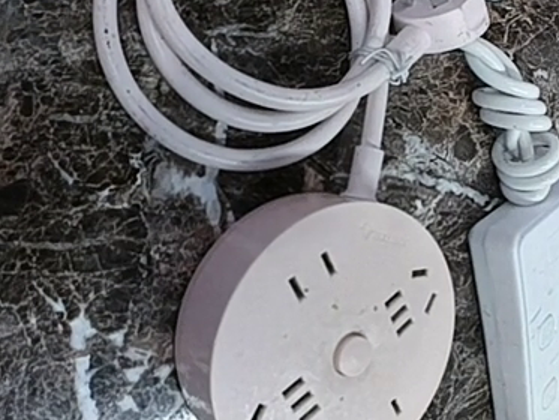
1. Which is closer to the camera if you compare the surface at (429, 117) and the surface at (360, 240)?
The surface at (360, 240), it seems.
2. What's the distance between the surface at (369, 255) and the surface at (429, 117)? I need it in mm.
Best guess: 80 mm.
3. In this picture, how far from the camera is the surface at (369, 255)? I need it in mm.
The depth is 160 mm.
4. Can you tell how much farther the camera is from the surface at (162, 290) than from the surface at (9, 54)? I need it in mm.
The surface at (162, 290) is farther by 31 mm.
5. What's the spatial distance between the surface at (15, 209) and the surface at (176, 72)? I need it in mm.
Roughly 60 mm.
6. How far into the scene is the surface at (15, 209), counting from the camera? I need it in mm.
About 132 mm from the camera.
